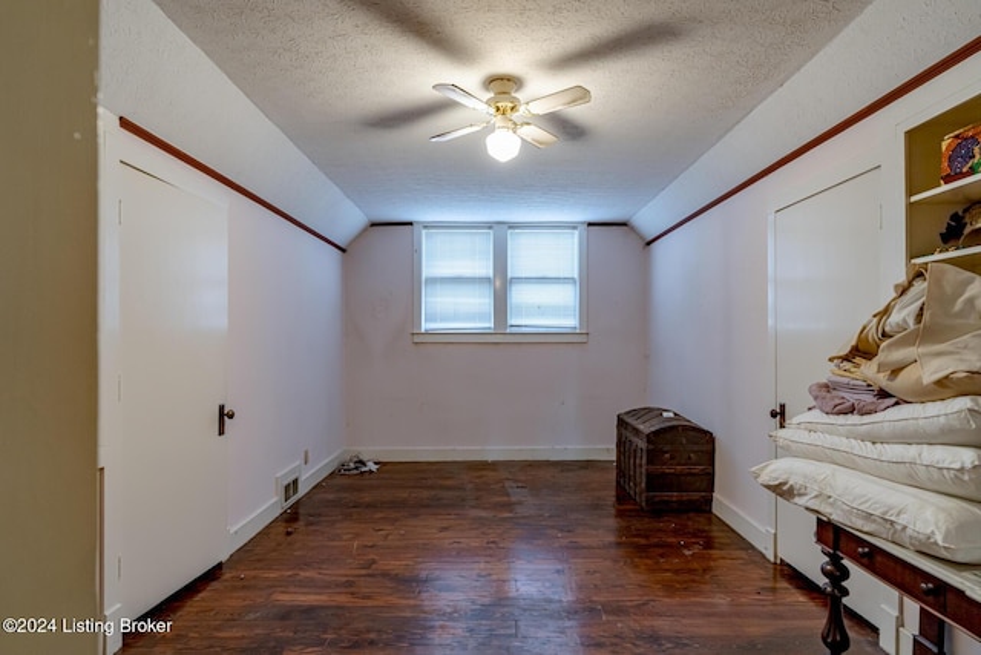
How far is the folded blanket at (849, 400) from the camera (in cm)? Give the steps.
Edge pixels: (809, 387), (900, 403)
Real size ≈ 29.4 cm
Apparent size = √((900 - 809)² + (403 - 387)²) = 92 px
Focal length ≈ 470 px
Distance = focal length · real size / apparent size = 470 · 29.4 / 92 = 150.2 cm
